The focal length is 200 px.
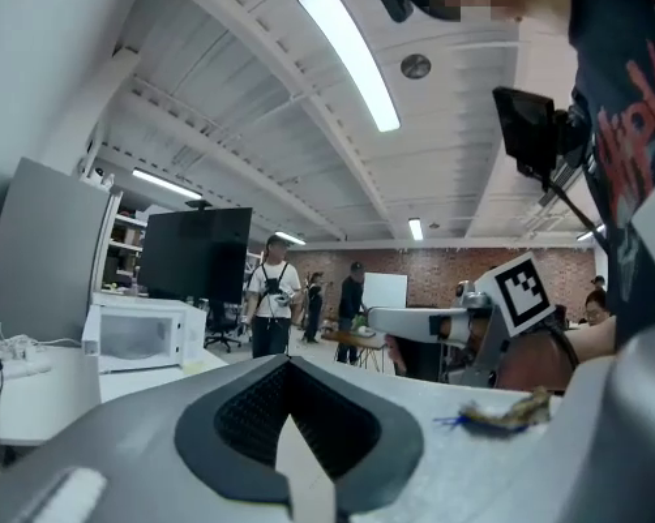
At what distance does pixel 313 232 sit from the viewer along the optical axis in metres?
5.254

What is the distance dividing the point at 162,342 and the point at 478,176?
145.73 inches

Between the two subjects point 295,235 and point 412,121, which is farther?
point 295,235

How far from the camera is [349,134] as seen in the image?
203.1 cm

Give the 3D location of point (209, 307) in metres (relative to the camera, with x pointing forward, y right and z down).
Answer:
(2.886, -1.945, 0.776)

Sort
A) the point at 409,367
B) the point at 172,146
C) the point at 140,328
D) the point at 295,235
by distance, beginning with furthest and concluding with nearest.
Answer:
1. the point at 295,235
2. the point at 172,146
3. the point at 140,328
4. the point at 409,367

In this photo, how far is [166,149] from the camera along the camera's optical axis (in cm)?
216.0

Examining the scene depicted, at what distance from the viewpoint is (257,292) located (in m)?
1.896

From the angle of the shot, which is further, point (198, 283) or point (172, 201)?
point (172, 201)

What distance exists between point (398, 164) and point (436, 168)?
1.760 feet

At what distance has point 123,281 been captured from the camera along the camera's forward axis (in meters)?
2.092

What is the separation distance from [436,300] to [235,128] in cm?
497.6

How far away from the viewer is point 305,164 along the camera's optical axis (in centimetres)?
268.2

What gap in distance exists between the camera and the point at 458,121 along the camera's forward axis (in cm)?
158.0

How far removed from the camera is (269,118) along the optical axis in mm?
1813

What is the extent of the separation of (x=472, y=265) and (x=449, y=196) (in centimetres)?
209.9

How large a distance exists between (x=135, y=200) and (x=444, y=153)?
17.765ft

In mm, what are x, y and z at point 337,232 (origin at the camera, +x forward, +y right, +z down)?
(5060, 259, -743)

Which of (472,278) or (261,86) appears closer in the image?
(261,86)

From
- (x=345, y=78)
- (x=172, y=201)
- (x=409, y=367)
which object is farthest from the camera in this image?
(x=172, y=201)

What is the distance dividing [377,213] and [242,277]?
346.2 cm

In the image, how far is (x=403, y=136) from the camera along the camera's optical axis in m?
1.943

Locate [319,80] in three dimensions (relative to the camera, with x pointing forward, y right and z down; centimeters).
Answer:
(134.6, -3.6, -158.2)
